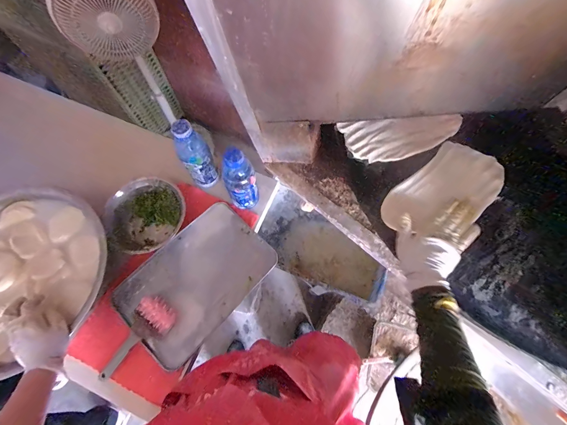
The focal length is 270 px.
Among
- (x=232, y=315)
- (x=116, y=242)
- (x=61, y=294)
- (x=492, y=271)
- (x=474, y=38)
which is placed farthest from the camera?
(x=232, y=315)

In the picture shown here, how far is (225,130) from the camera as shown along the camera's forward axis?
1539 mm

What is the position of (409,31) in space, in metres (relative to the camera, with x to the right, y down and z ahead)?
(0.138, -0.198, 0.298)

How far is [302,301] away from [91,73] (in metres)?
1.341

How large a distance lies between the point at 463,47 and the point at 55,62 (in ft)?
4.763

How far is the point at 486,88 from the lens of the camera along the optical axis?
0.397 m

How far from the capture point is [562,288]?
44.5 centimetres

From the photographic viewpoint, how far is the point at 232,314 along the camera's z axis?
1.289 meters

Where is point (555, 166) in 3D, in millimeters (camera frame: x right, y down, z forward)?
(458, -77, 460)

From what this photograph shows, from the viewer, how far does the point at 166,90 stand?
141.7cm

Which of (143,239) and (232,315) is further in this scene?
(232,315)

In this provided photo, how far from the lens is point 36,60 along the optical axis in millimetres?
1098

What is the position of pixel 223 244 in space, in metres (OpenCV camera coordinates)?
(-0.149, 0.081, 0.680)

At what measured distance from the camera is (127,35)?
2.561 ft

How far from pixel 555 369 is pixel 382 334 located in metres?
0.644

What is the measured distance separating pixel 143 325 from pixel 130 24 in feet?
2.622

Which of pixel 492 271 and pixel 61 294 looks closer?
pixel 492 271

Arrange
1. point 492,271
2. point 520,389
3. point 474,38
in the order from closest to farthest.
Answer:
point 474,38, point 492,271, point 520,389

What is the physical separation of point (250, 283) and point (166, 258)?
22.1 centimetres

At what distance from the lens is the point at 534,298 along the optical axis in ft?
1.511

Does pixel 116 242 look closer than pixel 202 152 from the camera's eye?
No

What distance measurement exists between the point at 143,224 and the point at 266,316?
85.6cm

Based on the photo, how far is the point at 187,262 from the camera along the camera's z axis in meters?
0.672
